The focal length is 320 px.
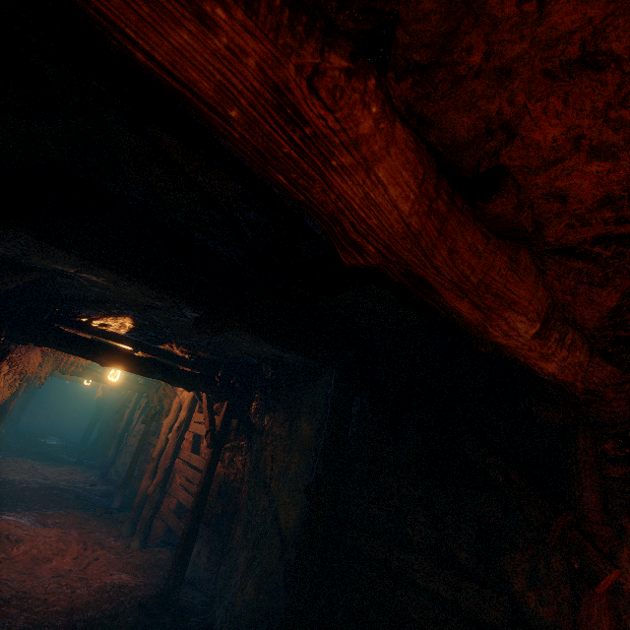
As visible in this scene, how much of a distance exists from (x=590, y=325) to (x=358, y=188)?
2.18 meters

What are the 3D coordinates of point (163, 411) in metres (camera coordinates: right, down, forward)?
(-5.02, 3.22, 10.46)

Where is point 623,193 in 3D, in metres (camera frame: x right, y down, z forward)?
(1.49, -0.59, 1.52)

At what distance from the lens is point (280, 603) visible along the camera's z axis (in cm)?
448

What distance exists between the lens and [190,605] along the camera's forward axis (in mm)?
5879

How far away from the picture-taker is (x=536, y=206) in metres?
1.67

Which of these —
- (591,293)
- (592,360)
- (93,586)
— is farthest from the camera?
(93,586)

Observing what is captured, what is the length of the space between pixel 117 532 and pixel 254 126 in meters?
11.5

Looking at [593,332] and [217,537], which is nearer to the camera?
[593,332]

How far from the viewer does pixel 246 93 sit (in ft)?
2.15

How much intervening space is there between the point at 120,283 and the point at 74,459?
18.8m

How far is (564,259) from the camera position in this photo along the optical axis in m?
1.90

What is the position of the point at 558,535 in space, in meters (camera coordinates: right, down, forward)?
(1.61, 1.46, 2.08)

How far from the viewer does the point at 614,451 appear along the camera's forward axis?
231cm

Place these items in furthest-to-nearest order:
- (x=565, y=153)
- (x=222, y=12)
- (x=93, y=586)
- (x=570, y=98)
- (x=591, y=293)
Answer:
(x=93, y=586) > (x=591, y=293) > (x=565, y=153) > (x=570, y=98) > (x=222, y=12)

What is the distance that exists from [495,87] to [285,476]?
562 cm

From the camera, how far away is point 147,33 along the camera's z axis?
1.91ft

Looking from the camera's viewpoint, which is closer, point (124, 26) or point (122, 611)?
point (124, 26)

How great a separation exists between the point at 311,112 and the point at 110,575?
880 centimetres

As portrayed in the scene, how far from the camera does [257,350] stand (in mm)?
5848

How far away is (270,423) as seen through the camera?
20.6ft

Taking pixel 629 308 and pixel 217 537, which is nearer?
pixel 629 308

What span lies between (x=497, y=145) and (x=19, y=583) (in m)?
8.88
